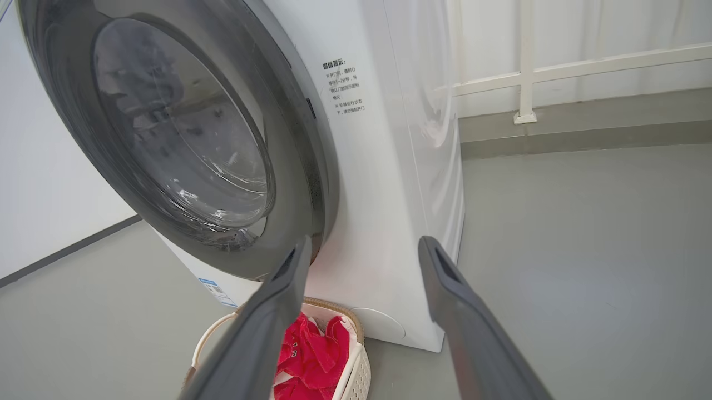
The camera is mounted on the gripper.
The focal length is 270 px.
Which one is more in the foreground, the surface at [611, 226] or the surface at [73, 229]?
the surface at [611, 226]
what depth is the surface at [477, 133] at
about 111.4 cm
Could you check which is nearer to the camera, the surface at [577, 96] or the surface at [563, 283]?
the surface at [563, 283]
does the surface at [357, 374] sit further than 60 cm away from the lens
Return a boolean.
false
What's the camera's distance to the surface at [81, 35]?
about 31.7 cm
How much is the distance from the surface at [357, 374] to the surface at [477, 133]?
about 104.1 cm
